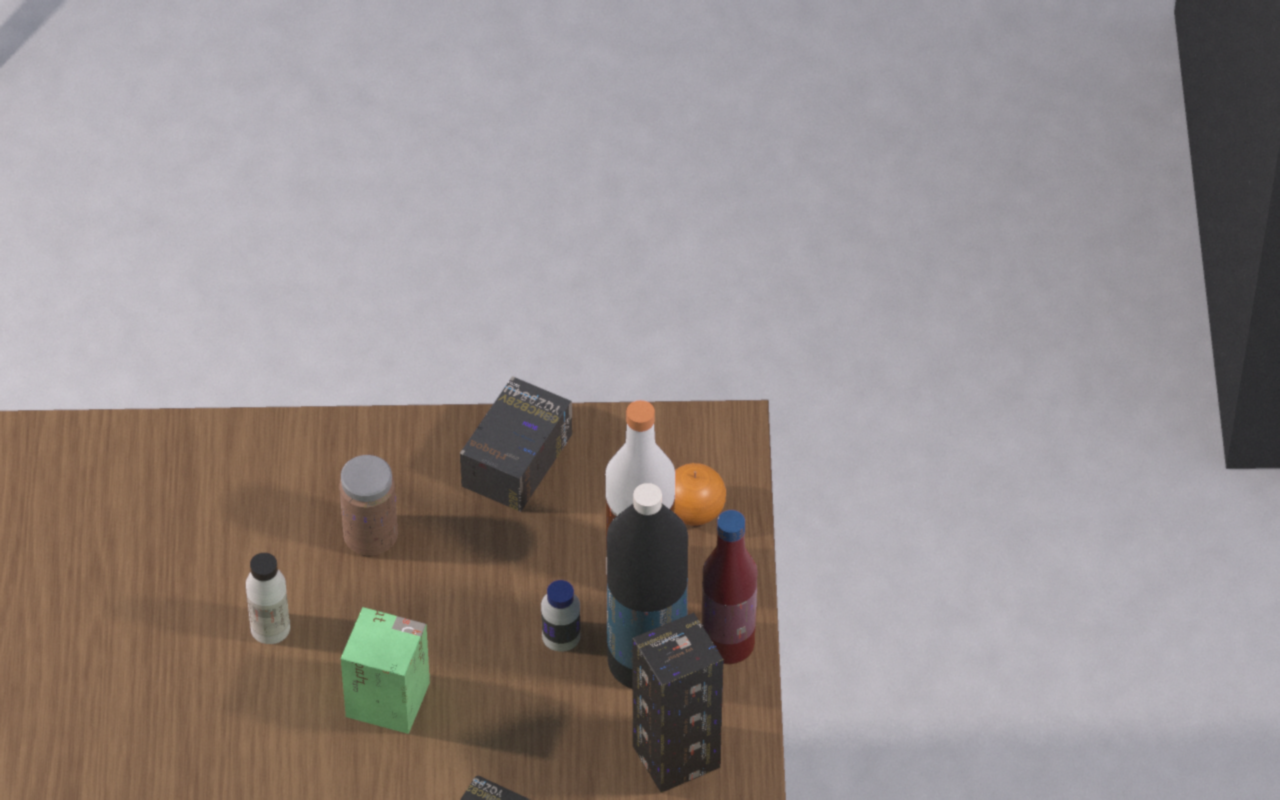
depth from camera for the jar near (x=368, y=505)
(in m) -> I'd say 5.36 metres.
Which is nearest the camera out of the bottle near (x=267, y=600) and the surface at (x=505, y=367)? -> The bottle near (x=267, y=600), I think.
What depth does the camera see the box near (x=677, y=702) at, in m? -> The depth is 5.13 metres.
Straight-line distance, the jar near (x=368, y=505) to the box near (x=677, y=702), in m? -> It's about 0.46 metres.
